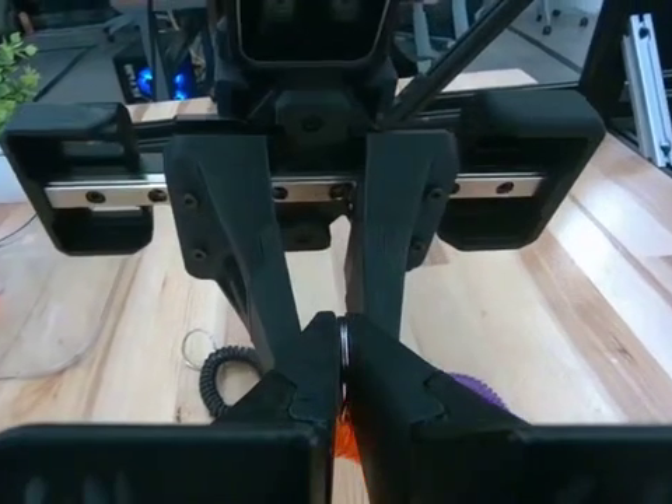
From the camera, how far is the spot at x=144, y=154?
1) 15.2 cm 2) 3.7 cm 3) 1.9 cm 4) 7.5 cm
1)
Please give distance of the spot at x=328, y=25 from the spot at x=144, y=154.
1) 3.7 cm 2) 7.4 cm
2)
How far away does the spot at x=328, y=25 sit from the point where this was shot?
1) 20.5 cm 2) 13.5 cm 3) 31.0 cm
2)
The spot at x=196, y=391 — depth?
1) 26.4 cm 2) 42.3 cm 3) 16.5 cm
1)
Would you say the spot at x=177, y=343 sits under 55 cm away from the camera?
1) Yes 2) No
1)
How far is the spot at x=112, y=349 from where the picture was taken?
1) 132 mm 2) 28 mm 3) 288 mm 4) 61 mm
3)
